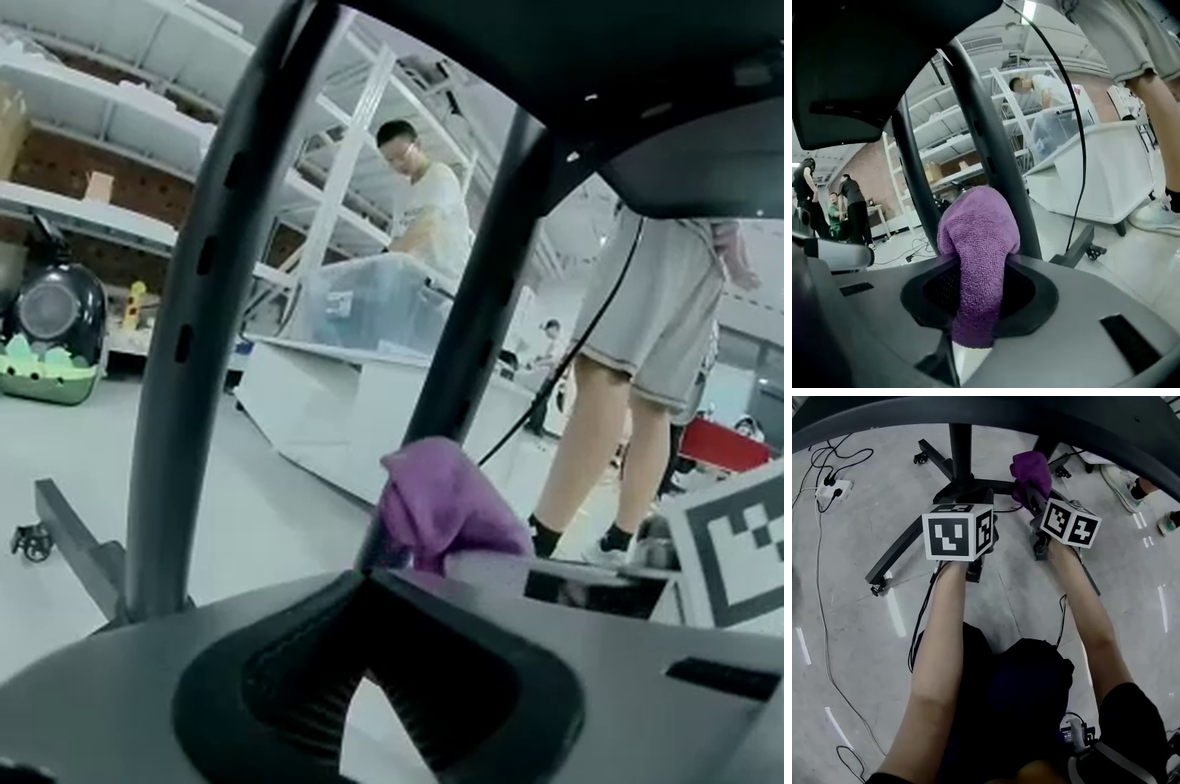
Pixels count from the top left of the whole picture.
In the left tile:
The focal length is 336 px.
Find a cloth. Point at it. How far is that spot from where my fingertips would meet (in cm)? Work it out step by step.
Where the fingertips would meet: at (379, 563), depth ≈ 11.0 cm
Cloth: at (449, 507), depth ≈ 19.0 cm
Forward = object depth - fingertip depth = 19.0 - 11.0 = 8.0 cm
Right of the fingertips ≈ 4.7 cm
Down from the fingertips ≈ 0.5 cm
Distance = √(forward² + right² + down²) = √(8.0² + 4.7² + 0.5²) = 9.3 cm
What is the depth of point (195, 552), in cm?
51.2
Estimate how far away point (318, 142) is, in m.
1.625
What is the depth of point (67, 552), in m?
0.303
